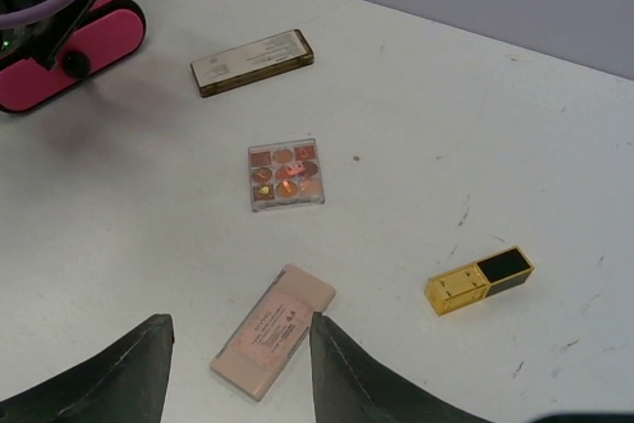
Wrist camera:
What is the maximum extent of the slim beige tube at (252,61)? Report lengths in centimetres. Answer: 12.6
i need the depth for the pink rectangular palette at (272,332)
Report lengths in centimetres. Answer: 37.8
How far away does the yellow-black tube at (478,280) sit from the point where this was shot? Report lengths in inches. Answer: 14.3
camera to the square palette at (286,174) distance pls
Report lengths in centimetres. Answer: 46.0
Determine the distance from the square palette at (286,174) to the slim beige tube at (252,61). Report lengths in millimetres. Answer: 163
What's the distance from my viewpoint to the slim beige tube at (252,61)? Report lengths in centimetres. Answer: 54.0
